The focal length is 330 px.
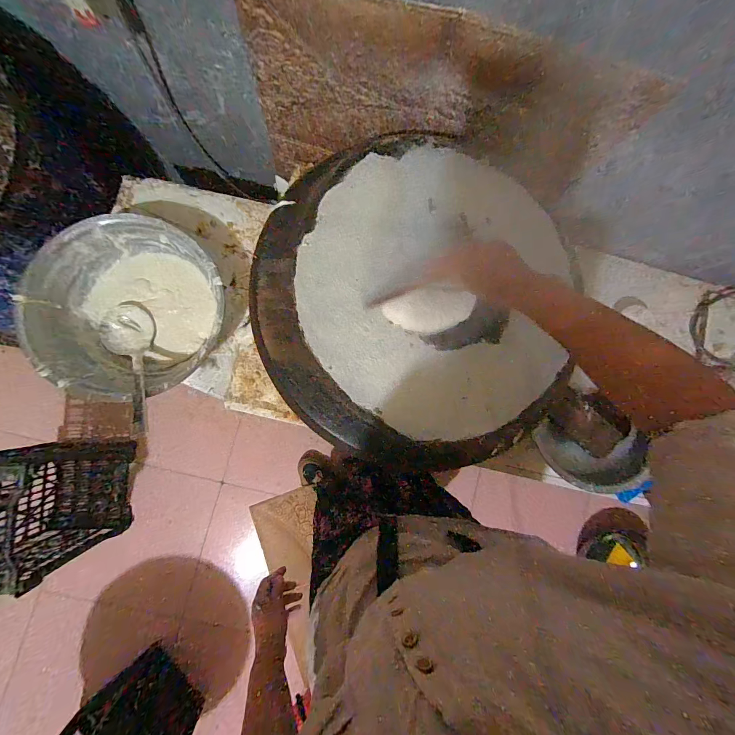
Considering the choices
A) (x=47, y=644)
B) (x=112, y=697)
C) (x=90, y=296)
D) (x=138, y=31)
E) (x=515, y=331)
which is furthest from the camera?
(x=47, y=644)

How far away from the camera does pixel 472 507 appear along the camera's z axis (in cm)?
140.3

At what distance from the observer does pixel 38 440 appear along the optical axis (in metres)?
1.530

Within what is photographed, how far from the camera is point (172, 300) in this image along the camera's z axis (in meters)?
0.778

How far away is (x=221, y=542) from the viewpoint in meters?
1.281

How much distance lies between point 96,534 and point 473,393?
1.411 m

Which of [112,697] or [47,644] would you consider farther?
[47,644]

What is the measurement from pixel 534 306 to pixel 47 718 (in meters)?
2.049

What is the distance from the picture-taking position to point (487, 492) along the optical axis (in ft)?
4.594

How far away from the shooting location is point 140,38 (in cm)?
62.5

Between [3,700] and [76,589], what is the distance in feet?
1.036

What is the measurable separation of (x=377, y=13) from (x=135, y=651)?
1.844m

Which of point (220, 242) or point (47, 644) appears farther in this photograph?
point (47, 644)

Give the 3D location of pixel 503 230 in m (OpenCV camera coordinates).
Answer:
(0.226, -0.226, 0.553)

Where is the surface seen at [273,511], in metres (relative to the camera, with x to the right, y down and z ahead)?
(-0.363, 0.557, 1.294)

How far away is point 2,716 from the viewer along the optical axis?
1.102 metres

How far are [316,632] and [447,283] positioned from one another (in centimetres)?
61.0

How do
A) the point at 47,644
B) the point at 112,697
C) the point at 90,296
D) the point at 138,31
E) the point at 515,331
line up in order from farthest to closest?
1. the point at 47,644
2. the point at 112,697
3. the point at 90,296
4. the point at 138,31
5. the point at 515,331

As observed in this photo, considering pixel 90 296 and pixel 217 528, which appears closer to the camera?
pixel 90 296

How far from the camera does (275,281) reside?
1.696 feet

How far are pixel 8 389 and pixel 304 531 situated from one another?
4.698ft

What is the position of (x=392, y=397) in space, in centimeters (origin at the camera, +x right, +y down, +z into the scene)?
(3.8, 4.7, 52.0)

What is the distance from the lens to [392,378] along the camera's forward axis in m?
0.518
